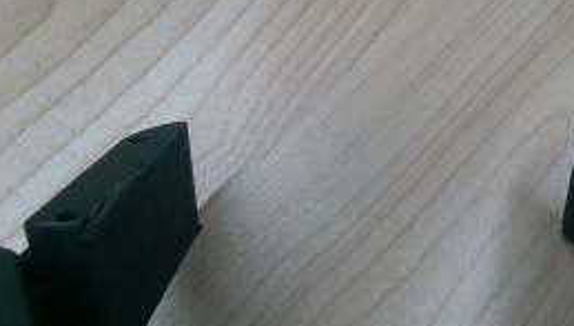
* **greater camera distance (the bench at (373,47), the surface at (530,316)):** the bench at (373,47)
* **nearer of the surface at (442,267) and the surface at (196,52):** the surface at (442,267)
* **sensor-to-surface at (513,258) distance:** 9.5 centimeters
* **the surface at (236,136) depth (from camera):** 11.3 centimeters
